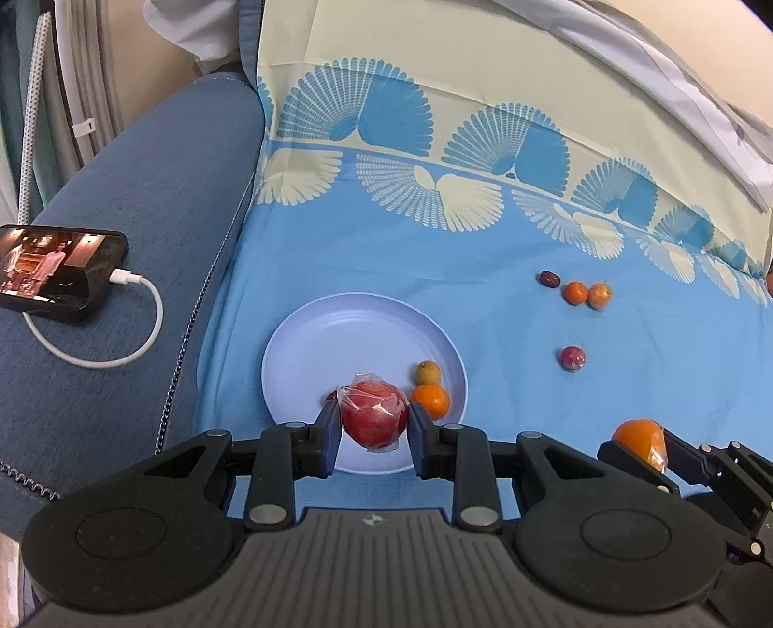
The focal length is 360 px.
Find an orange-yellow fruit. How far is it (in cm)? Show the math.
Position in the image: (436, 395)
Opposite edges: (417, 386), (447, 413)
Size in pixels = √((447 - 417)² + (413 - 386)²) = 40 px
Real size ≈ 3.9 cm
Depth = focal length × real size / size in pixels = 360 × 3.9 / 40 = 35.1 cm
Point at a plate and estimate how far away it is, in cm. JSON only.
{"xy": [339, 336], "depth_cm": 37.9}
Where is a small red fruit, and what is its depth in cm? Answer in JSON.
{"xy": [573, 356], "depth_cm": 39.9}
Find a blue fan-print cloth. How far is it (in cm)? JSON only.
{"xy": [680, 351], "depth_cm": 46.7}
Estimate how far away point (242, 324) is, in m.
0.36
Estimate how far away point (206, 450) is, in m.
0.08
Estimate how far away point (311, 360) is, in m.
0.36
